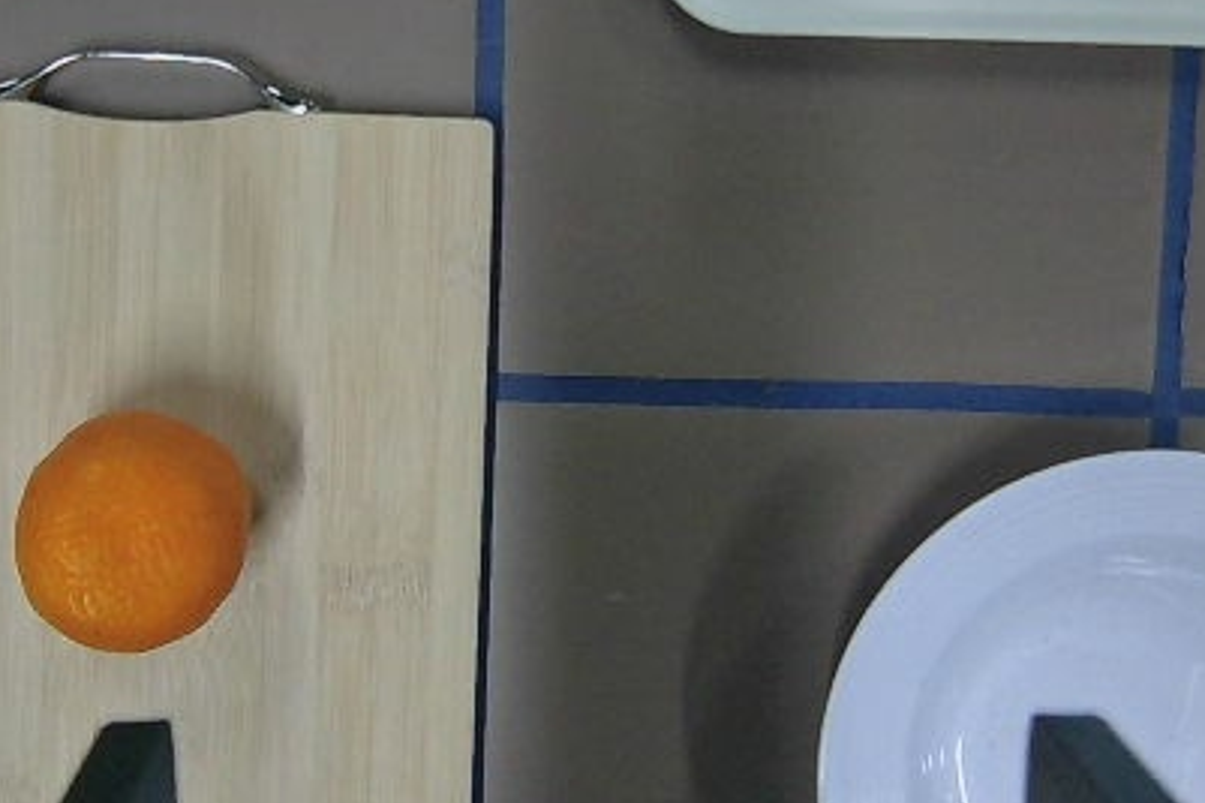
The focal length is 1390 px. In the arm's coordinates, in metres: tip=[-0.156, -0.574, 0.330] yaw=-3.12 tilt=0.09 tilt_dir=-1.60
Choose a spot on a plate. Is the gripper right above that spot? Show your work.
Plate: pixel (1188, 596)
Going straight down, the gripper lands at: (519, 397)
Error right in the picture ≈ 0.230 m
Error up in the picture ≈ -0.073 m
Picture right, in the arm's axes = (cos(yaw), sin(yaw)) = (cos(-3.12), sin(-3.12)) = (-1.000, -0.022)
Picture up, in the arm's axes = (-sin(yaw), cos(yaw)) = (0.022, -1.000)
Move = error right × picture right + error up × picture up = 0.230 × (-1.000, -0.022) + (-0.073) × (0.022, -1.000) = (-0.232, 0.068) m
Goal = tip + move = (-0.156, -0.574) + (-0.232, 0.068) = (-0.388, -0.506) m
Distance to move = √((-0.232)² + 0.068²) = 0.242 m
Lined up (within 0.02 m)? 0.242 ≥ 0.02, so no
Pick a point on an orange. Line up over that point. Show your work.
Orange: pixel (133, 512)
Going straight down, the gripper lands at: (519, 397)
Error right in the picture ≈ -0.118 m
Error up in the picture ≈ -0.022 m
Picture right, in the arm's axes = (cos(yaw), sin(yaw)) = (cos(-3.12), sin(-3.12)) = (-1.000, -0.022)
Picture up, in the arm's axes = (-sin(yaw), cos(yaw)) = (0.022, -1.000)
Move = error right × picture right + error up × picture up = -0.118 × (-1.000, -0.022) + (-0.022) × (0.022, -1.000) = (0.118, 0.025) m
Goal = tip + move = (-0.156, -0.574) + (0.118, 0.025) = (-0.038, -0.549) m
Distance to move = √(0.118² + 0.025²) = 0.121 m
Lined up before moving (within 0.02 m)? 0.121 ≥ 0.02, so no
